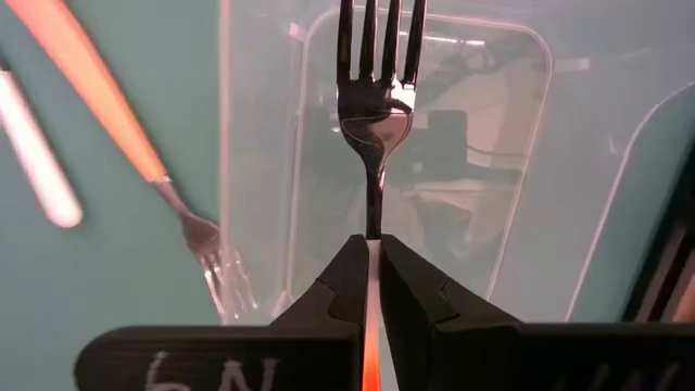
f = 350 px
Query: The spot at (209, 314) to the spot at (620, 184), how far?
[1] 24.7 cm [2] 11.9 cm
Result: [1]
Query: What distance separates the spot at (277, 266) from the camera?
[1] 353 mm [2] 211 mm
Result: [2]
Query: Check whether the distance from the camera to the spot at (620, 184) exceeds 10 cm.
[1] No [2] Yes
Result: [2]
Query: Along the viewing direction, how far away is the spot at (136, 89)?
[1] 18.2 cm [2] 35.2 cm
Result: [1]
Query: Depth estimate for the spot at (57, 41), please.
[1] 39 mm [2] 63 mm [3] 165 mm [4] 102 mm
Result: [3]
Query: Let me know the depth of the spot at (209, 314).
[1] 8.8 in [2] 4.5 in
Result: [1]
